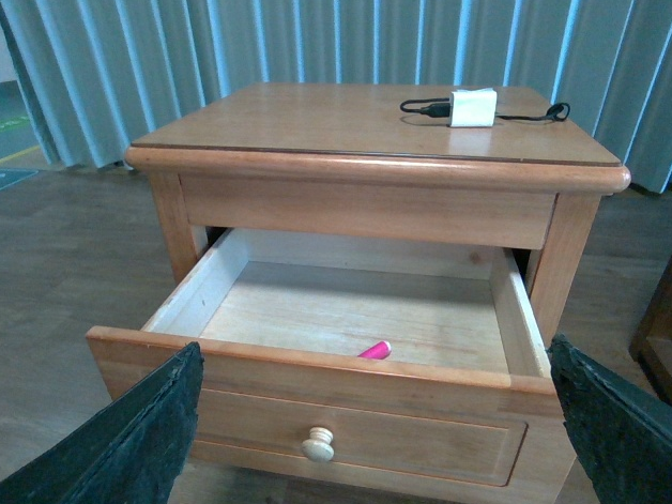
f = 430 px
In camera coordinates, the spot at pixel (499, 355) has a depth of forty-four centimetres.
In camera coordinates, the spot at pixel (116, 318) has a depth of ninety-nine centimetres.
In camera coordinates, the spot at pixel (15, 399) has a depth of seventy-nine centimetres.
